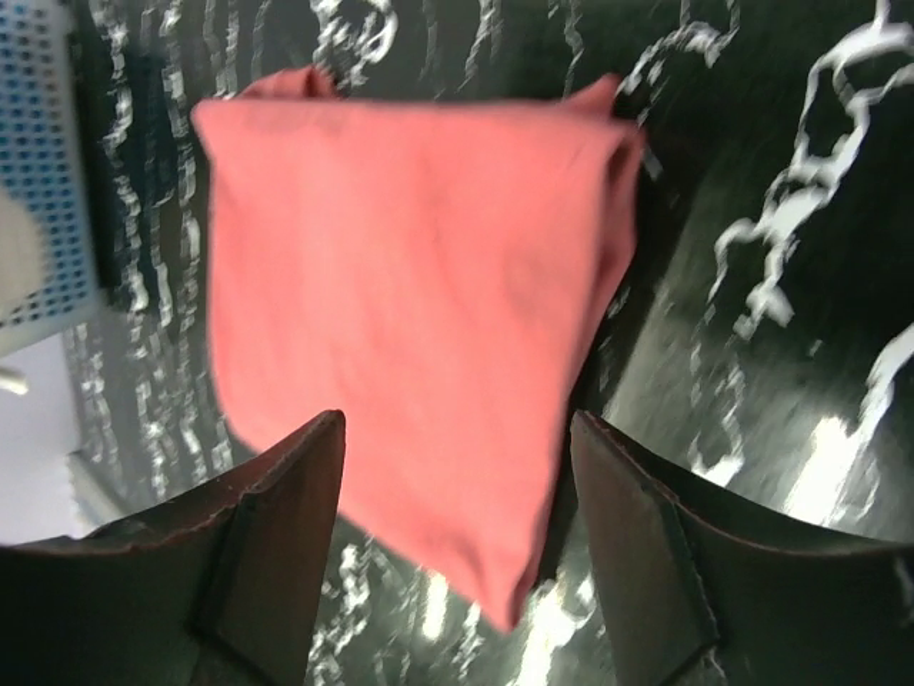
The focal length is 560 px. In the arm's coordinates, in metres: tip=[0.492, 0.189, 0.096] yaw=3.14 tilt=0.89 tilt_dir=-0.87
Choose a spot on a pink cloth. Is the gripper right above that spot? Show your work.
Pink cloth: at (420, 260)
Where the gripper would land: (563, 373)
Error right in the image: about -0.061 m
Error up in the image: about 0.037 m
Image right, in the arm's axes = (cos(yaw), sin(yaw)) = (cos(3.14), sin(3.14)) = (-1.000, 0.002)
Image up, in the arm's axes = (-sin(yaw), cos(yaw)) = (-0.002, -1.000)
Move = error right * image right + error up * image up = -0.061 * (-1.000, 0.002) + 0.037 * (-0.002, -1.000) = (0.061, -0.037) m
New position = tip + move = (0.492, 0.189) + (0.061, -0.037) = (0.553, 0.152) m
Distance to move = sqrt(0.061^2 + (-0.037)^2) = 0.071 m
Lined up (within 0.02 m)? 0.071 >= 0.02, so no
